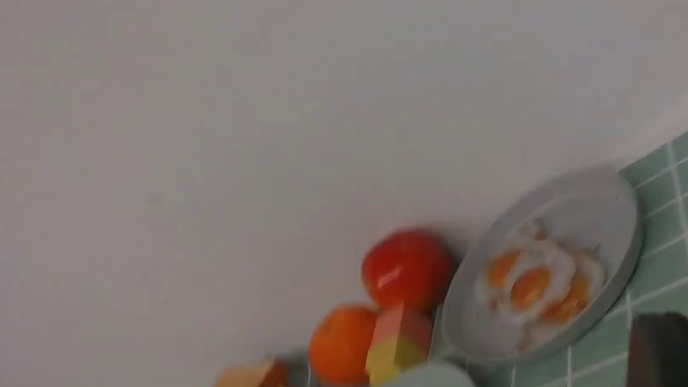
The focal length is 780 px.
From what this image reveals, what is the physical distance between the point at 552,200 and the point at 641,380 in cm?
54.0

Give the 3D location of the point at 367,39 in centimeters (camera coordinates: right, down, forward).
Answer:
(1.8, -12.0, 60.3)

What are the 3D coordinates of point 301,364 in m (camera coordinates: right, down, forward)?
(-0.043, 0.174, 0.806)

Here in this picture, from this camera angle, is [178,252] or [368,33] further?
[178,252]

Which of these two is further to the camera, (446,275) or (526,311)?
(446,275)

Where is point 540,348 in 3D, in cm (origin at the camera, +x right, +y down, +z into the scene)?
(12.7, 10.1, 49.8)

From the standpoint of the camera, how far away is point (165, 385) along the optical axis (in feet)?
3.142

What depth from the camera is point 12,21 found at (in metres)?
0.670

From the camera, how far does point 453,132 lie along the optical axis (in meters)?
0.643

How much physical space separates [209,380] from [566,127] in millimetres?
536

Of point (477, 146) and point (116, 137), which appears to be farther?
point (116, 137)

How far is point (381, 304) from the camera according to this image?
26.22 inches

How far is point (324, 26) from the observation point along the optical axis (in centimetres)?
60.5

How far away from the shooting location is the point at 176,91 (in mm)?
681

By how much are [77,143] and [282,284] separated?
0.776 ft

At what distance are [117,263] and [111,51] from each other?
0.851 ft

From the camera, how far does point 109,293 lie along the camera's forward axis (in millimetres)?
871

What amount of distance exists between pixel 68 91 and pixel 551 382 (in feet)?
1.568

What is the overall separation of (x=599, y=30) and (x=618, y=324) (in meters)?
0.218

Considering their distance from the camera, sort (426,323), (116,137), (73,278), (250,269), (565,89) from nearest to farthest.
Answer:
(565,89), (426,323), (116,137), (250,269), (73,278)

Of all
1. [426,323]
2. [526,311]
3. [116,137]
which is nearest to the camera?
[526,311]

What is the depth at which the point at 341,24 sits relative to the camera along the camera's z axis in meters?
0.600

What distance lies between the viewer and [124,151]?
2.421ft
